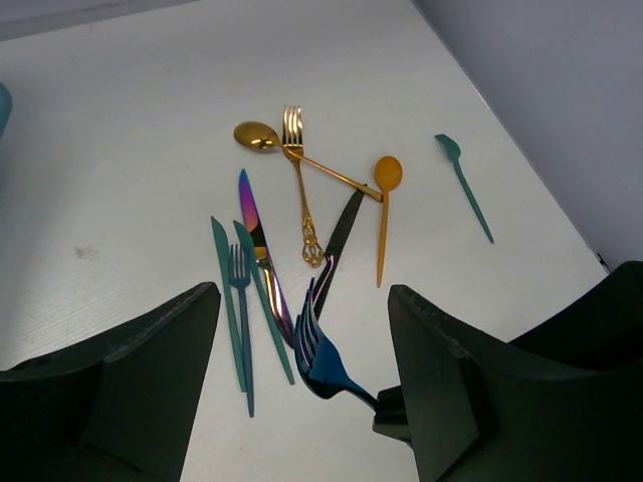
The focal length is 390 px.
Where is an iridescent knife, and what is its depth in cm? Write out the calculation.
Position in the image: (248, 208)
Endpoints: (239, 177), (290, 346)
Size in pixels = √((290 - 239)² + (346 - 177)²) = 177 px
Actual size ≈ 20.1 cm
Depth = focal length · actual size / size in pixels = 390 · 20.1 / 177 = 44.3 cm
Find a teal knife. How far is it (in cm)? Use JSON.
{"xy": [242, 231], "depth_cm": 44.0}
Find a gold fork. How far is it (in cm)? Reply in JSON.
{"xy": [293, 136], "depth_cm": 49.3}
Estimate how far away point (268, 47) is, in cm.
53.2
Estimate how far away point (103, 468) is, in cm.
7.4
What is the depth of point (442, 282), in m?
0.503
